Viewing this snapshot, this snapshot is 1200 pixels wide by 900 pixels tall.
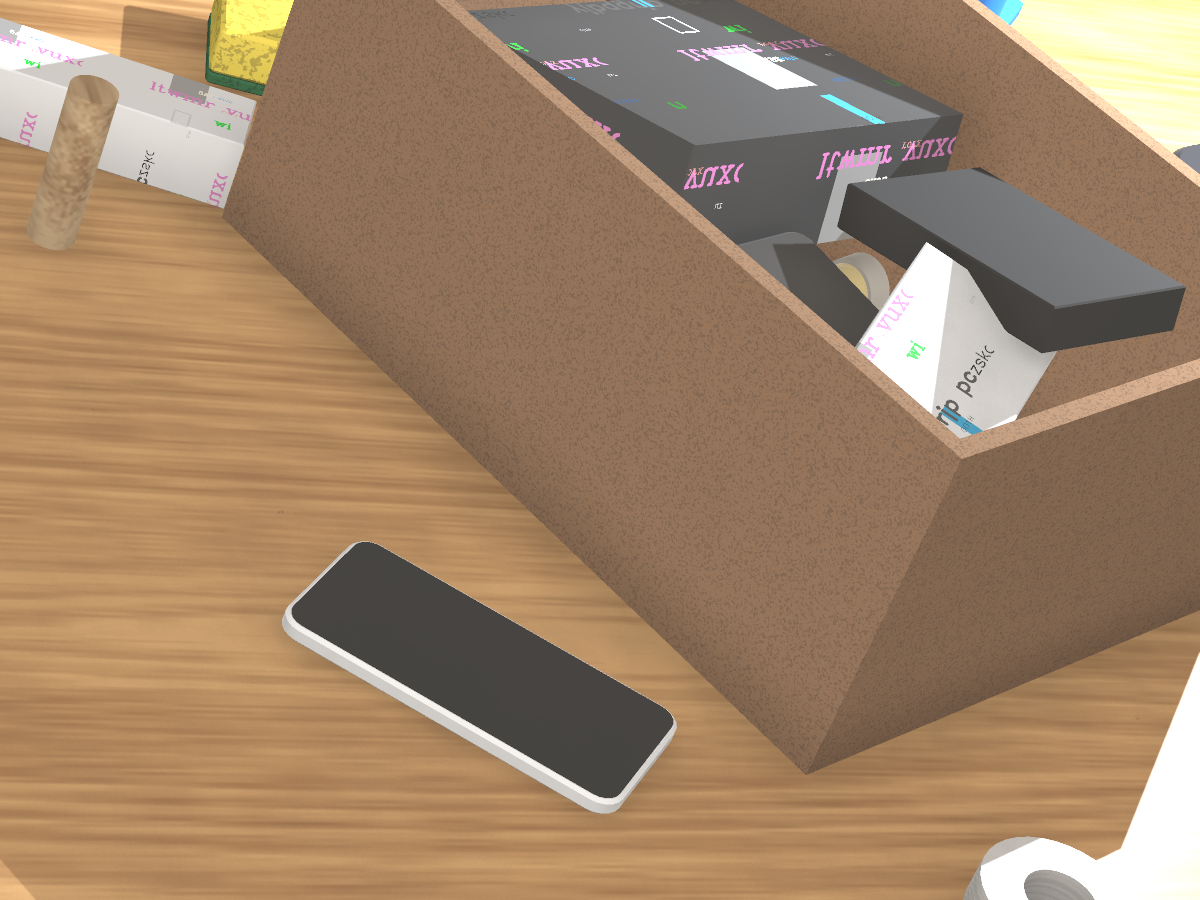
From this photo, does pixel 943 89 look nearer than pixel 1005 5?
Yes

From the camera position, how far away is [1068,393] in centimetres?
173.8

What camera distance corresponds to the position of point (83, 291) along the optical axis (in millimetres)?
1606

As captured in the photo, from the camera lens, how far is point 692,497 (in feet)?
4.97

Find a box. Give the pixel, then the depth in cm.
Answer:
(1016, 257), 159.9 cm

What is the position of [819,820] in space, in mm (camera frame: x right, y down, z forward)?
(89, 151, 1484)

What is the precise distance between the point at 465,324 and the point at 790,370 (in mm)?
187

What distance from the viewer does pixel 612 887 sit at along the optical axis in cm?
140.9

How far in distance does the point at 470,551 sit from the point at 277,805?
0.662 ft

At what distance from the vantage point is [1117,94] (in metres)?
2.10

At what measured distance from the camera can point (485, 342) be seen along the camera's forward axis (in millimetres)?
1584

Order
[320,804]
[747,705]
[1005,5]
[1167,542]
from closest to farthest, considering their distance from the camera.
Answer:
[320,804] → [747,705] → [1167,542] → [1005,5]

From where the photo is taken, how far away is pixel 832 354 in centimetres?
144.6

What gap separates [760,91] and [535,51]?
108mm

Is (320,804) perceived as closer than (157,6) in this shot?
Yes

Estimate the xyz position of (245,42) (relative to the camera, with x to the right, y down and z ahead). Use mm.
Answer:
(-172, -197, 1766)

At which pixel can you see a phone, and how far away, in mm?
(481, 676), 1472 mm

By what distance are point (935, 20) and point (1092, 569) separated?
1.023 ft

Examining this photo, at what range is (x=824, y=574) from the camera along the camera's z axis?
1.47 meters
